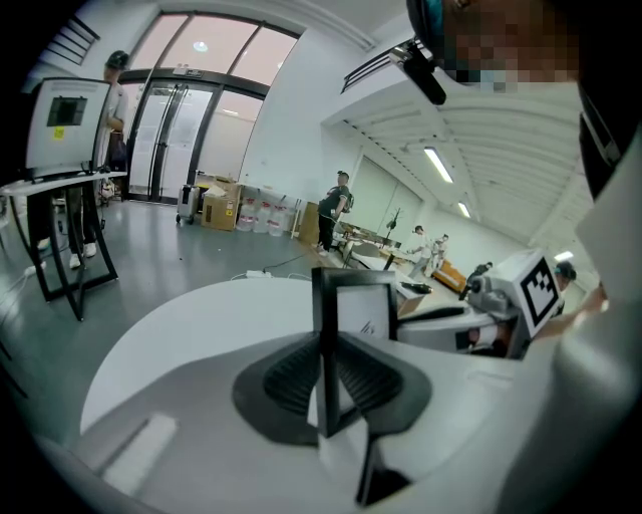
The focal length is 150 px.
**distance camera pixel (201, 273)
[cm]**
111.0

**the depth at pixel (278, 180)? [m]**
2.679

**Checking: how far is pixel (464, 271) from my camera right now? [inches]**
169.1

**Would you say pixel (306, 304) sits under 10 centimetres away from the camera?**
No.

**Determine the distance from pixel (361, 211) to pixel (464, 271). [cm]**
435.2

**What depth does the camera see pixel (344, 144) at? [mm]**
2871

